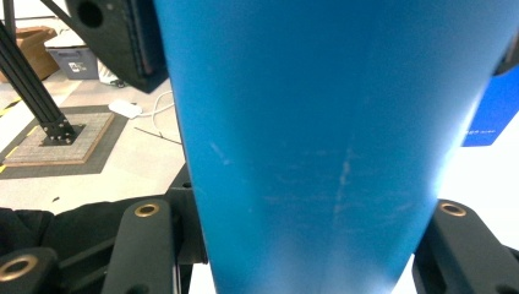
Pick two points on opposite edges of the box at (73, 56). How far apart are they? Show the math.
True span: about 38.6 cm
Edges: (58, 37), (91, 79)
Span in the image = sqrt((91 - 58)^2 + (79 - 37)^2) = 53 px
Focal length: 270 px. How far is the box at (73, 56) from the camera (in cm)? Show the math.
Depth = focal length * true span / span in the image = 270 * 38.6 / 53 = 196.6 cm
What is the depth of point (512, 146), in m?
0.366
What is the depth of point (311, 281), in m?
0.061
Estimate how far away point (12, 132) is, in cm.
160.7
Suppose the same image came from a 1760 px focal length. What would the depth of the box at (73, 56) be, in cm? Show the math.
Depth = focal length * true span / span in the image = 1760 * 38.6 / 53 = 1281.8 cm
